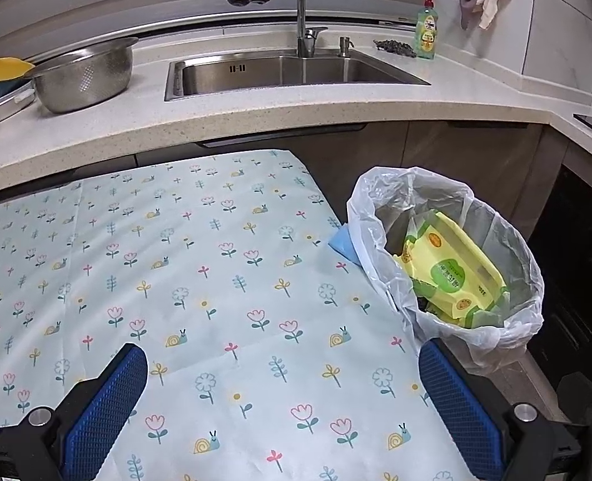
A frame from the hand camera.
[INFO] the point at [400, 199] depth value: 16.7 in
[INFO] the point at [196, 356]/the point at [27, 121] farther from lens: the point at [27, 121]
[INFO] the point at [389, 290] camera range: 12.3 in
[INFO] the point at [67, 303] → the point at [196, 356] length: 6.3 in
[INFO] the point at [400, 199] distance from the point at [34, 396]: 18.1 in
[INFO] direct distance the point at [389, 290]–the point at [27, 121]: 31.7 in
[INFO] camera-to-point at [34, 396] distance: 8.3 in
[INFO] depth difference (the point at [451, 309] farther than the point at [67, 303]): 2.1 in
